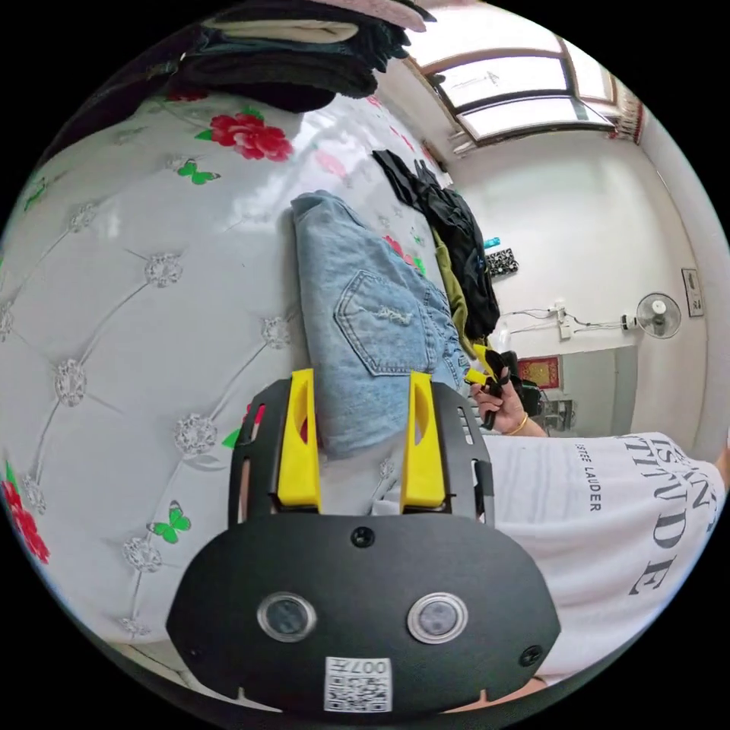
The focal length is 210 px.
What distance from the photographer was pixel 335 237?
0.661 ft

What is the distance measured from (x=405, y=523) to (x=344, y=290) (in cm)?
19.7

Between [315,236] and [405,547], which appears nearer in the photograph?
[405,547]

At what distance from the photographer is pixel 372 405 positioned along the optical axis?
8.01 inches

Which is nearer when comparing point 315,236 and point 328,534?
point 328,534

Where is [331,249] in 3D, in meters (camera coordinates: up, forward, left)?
(0.127, 0.197, 0.039)

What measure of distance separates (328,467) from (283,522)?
185 millimetres

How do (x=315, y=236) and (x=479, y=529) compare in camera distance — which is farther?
(x=315, y=236)

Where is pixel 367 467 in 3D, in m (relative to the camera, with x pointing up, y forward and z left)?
(-0.121, 0.256, 0.002)

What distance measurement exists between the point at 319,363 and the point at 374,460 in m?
0.159

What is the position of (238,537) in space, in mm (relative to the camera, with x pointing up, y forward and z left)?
(-46, 42, 36)

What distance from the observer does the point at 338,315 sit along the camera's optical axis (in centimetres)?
19.1

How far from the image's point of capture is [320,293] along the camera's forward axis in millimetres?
185

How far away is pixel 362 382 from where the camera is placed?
7.82 inches

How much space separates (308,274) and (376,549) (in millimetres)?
208

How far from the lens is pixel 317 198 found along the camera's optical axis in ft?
0.639

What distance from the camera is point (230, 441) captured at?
152 mm

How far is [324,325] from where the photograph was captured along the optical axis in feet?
0.599

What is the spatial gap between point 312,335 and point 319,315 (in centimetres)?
1.9

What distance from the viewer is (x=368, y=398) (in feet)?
0.657
